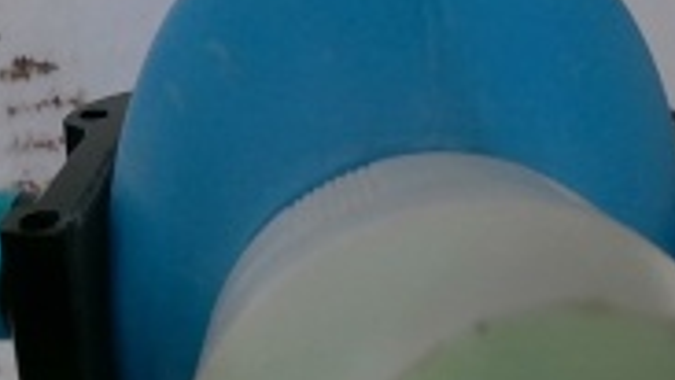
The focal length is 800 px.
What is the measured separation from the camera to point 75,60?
0.219 metres

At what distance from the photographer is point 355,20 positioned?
8.4cm

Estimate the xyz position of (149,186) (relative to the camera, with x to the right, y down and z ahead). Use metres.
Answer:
(-0.021, -0.001, 0.087)

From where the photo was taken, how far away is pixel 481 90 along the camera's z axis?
0.271 feet

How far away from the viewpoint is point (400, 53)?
8.2 centimetres

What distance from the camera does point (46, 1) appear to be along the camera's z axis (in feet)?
0.704

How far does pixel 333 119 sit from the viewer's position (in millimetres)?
80

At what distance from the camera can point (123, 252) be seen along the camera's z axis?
89mm

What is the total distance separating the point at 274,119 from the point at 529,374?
3.7 centimetres

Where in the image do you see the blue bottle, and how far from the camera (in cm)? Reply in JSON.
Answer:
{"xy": [403, 60], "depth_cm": 8.2}

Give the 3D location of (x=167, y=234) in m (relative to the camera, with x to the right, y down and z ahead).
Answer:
(-0.018, 0.005, 0.084)

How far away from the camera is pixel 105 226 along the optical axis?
0.092m

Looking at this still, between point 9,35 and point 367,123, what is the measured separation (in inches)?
6.70

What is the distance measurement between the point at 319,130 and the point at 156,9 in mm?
153
